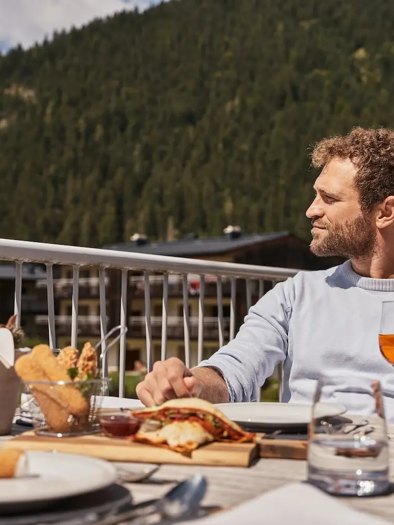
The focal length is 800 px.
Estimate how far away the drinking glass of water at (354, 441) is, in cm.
88.4
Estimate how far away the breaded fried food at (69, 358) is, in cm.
115.7
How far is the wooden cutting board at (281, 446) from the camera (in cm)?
107.8
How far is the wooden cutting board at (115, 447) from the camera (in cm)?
104.8
